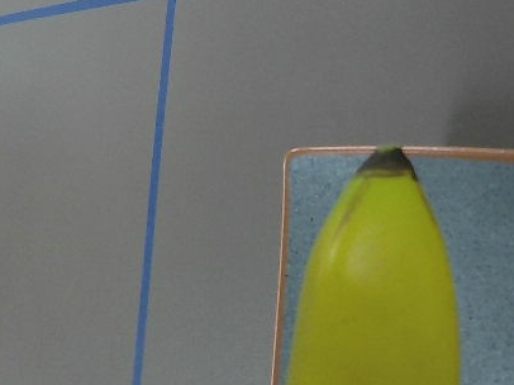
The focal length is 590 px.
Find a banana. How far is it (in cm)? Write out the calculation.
Position in the image: (376, 334)
Edge pixels: (304, 281), (452, 281)
Span in pixels = 452 − 304 = 148 px
Physical span ≈ 3.5 cm
Distance from the camera = focal length × physical span / span in pixels = 590 × 3.5 / 148 = 14.0 cm
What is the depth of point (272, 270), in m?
0.345
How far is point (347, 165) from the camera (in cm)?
23.4
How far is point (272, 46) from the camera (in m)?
0.361
